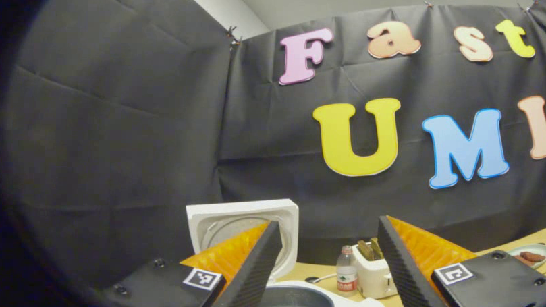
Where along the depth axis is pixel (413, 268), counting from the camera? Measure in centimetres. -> Its depth is about 7.3cm.
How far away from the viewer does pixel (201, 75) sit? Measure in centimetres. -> 108.7cm from the camera.
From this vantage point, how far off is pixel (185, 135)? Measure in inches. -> 38.7in from the camera.
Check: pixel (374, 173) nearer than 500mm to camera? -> no
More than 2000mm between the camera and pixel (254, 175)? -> no
